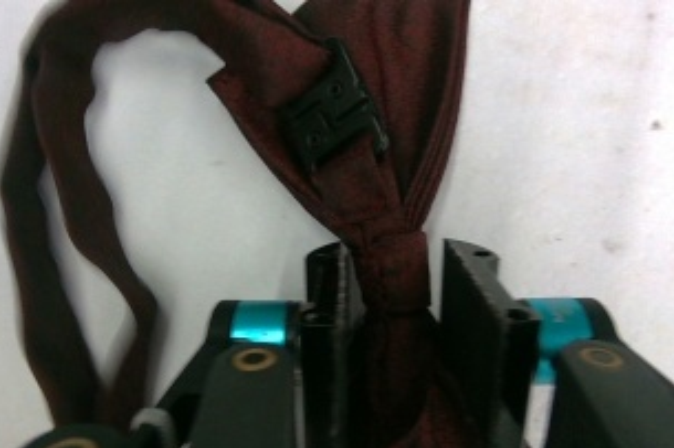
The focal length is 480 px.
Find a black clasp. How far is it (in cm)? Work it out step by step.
Pixel: (330, 113)
Edges: (281, 125), (368, 91)
Size in the image = sqrt((368 - 281)^2 + (125 - 91)^2) = 93 px
Physical size ≈ 1.8 cm
Distance = focal length * physical size / size in the image = 480 * 1.8 / 93 = 9.3 cm
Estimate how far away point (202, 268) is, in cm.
11.2
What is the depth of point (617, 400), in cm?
5.9
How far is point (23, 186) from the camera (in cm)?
9.4
